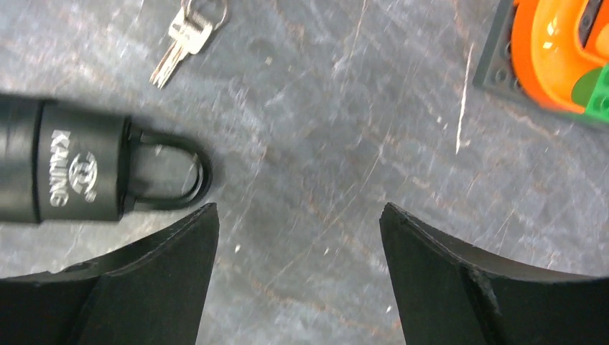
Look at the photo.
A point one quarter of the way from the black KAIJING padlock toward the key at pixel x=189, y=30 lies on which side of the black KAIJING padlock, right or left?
Right.

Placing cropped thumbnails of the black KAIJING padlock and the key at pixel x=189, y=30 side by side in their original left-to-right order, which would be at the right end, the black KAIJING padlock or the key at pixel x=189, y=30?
The key.

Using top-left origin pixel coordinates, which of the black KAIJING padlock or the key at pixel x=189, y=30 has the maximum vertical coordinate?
The black KAIJING padlock.

